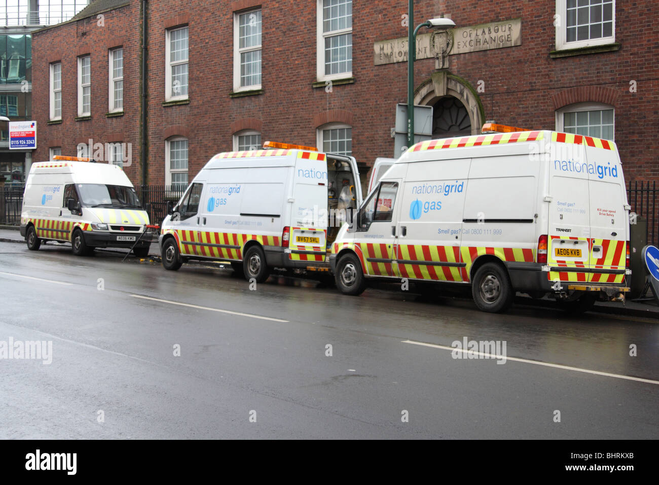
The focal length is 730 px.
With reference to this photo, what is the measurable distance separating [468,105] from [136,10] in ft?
50.6

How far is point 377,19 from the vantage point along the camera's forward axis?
19188 millimetres

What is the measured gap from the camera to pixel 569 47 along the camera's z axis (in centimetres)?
1576

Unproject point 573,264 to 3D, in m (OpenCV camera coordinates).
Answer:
(3.55, 0.32, 10.59)

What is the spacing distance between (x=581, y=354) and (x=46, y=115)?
3029cm

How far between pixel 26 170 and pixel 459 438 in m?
56.2

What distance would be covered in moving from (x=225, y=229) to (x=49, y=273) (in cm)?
368

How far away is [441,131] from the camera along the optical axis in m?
18.7

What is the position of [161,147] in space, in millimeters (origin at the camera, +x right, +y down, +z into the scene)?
(-6120, -3461, 26547)

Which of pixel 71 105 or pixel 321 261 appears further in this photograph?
pixel 71 105

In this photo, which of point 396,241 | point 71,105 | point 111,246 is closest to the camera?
point 396,241

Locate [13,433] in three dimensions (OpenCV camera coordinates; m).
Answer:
(-2.08, 1.26, 4.81)

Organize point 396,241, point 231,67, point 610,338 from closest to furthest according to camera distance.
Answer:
point 610,338
point 396,241
point 231,67

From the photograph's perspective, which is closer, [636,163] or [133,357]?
[133,357]

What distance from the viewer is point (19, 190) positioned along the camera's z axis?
34.8 m

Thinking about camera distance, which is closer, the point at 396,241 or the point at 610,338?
the point at 610,338

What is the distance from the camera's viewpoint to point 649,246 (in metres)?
11.5

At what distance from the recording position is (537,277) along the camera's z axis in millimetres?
10398

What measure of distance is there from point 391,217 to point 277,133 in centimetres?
1000

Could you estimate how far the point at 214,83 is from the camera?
79.0 feet

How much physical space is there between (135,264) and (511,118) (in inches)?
390

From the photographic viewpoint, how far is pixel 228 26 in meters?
23.5

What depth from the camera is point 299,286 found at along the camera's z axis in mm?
14812
